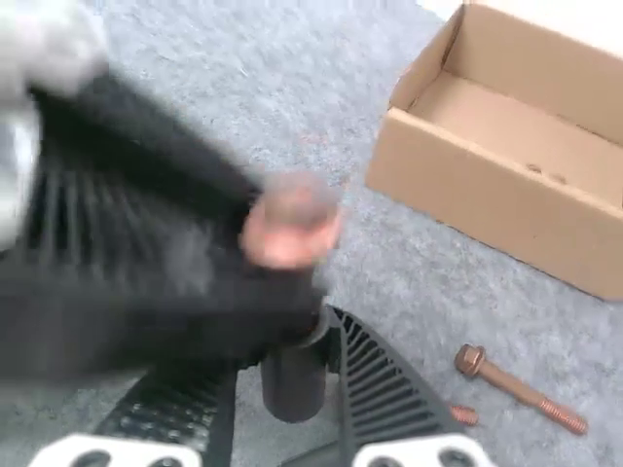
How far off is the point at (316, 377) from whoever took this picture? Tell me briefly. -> 0.125 m, roughly.
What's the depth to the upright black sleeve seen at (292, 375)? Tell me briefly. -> Estimated at 0.120 m.
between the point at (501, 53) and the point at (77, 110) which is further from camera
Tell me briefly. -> The point at (501, 53) is deeper.
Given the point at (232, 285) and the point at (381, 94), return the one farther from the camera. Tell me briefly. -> The point at (381, 94) is more distant.
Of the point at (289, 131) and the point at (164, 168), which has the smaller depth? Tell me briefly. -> The point at (164, 168), it seems.
